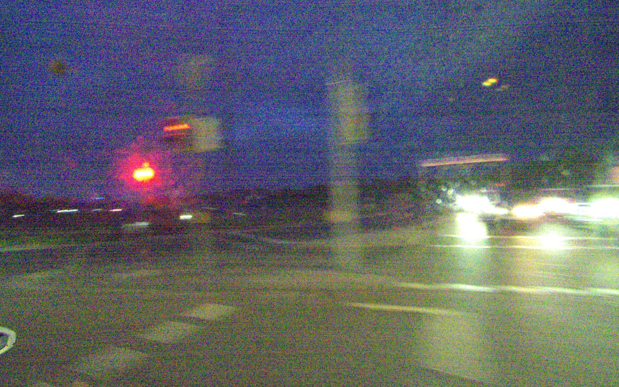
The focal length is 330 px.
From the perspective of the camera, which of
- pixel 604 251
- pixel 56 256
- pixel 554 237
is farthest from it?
pixel 554 237

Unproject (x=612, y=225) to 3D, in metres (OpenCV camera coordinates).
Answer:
(10.01, 1.01, 10.94)

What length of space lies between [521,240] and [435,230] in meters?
3.39

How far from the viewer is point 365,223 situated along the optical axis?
17657 mm

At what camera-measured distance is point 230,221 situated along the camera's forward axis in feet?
57.6

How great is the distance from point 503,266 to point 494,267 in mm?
183

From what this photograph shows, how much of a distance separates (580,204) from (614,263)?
7.86 m

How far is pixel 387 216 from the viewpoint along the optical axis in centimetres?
2270

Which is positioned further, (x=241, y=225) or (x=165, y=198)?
(x=165, y=198)

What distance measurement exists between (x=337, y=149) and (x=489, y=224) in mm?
10085

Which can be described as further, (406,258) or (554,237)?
(554,237)

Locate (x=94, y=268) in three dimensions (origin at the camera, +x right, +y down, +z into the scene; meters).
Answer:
(-4.76, 1.60, 7.40)

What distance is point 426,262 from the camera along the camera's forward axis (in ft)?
22.9

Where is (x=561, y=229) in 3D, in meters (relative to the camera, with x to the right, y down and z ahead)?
(9.78, 1.35, 12.87)

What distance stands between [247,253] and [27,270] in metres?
4.81

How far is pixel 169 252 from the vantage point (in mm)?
9554

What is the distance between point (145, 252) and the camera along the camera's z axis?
975 centimetres

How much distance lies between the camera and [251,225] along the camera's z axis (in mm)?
15901

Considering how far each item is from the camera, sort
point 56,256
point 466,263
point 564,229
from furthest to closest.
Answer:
1. point 564,229
2. point 56,256
3. point 466,263

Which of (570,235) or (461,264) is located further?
(570,235)

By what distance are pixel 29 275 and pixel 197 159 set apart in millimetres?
3781

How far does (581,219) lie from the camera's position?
1322 cm

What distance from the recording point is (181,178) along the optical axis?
22332 mm
